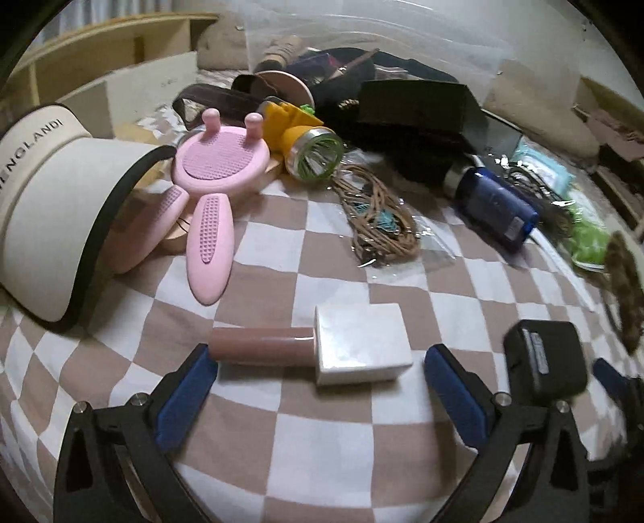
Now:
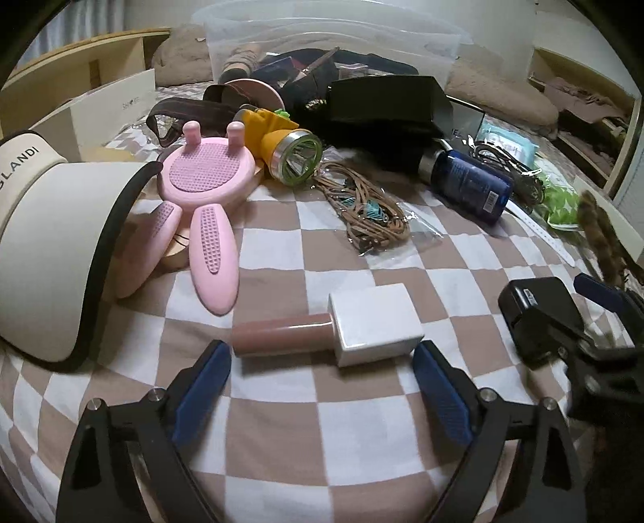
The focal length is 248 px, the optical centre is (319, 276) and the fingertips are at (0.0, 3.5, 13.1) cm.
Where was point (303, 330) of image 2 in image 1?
[283, 343]
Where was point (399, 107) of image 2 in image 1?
[428, 114]
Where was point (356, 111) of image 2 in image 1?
[384, 114]
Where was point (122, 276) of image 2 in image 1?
[121, 253]
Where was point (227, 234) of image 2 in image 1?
[226, 226]
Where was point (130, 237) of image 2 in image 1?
[135, 216]
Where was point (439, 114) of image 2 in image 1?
[471, 128]
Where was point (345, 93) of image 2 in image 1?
[375, 95]
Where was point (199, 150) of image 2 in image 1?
[216, 138]
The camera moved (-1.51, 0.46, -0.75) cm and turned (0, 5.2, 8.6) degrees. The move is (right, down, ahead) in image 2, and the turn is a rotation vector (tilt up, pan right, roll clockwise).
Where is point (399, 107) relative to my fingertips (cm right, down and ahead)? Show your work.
Match in image 1: (428, 114)
Lens distortion: large, but it has little effect on this depth
With the camera's turn undone = (428, 114) rotated by (0, -5.2, -8.6) degrees = (378, 107)
Disparity in x = 378 − 399 = -21 px
Pixels from centre = 378 − 319 = 59 px
Depth = (focal length × move right − pixels from centre × move ahead) / disparity = (248 × (-1.51) − 59 × (-0.75)) / (-21) = (-374.48 − (-44.25)) / (-21) = -330.23 / (-21) = 15.7 cm
Right of the camera ≈ 6.4 cm
Down from the camera ≈ -13.5 cm
From the fingertips = (right, down, depth) − fingertips = (6.4, -13.5, 15.7) − (0.0, 3.5, 13.1) = (6.4, -17.0, 2.6) cm
Between the fingers? no
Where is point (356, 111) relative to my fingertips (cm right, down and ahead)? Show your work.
Match in image 1: (384, 114)
Lens distortion: large, but it has little effect on this depth
With the camera's turn undone = (384, 114) rotated by (0, -5.2, -8.6) degrees = (336, 110)
Disparity in x = 336 − 356 = -20 px
Pixels from centre = 336 − 319 = 17 px
Depth = (focal length × move right − pixels from centre × move ahead) / disparity = (248 × (-1.51) − 17 × (-0.75)) / (-20) = (-374.48 − (-12.75)) / (-20) = -361.73 / (-20) = 18.1 cm
Right of the camera ≈ 3.2 cm
Down from the camera ≈ -14.5 cm
From the fingertips = (right, down, depth) − fingertips = (3.2, -14.5, 18.1) − (0.0, 3.5, 13.1) = (3.2, -18.0, 5.0) cm
Between the fingers? no
